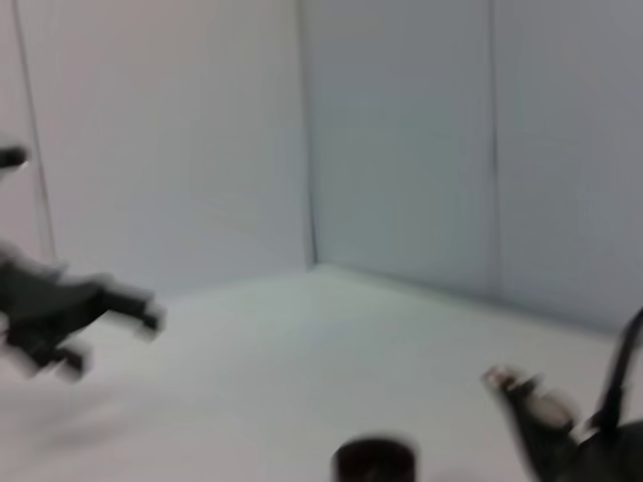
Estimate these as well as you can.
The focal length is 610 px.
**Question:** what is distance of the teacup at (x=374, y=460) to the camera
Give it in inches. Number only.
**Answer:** 14

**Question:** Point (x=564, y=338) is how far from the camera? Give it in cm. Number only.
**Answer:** 63

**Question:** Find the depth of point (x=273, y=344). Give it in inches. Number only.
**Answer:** 27

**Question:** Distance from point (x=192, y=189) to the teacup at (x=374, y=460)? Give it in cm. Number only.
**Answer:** 62

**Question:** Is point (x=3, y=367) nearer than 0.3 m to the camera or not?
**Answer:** No.

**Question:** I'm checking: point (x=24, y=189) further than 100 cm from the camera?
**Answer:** No.

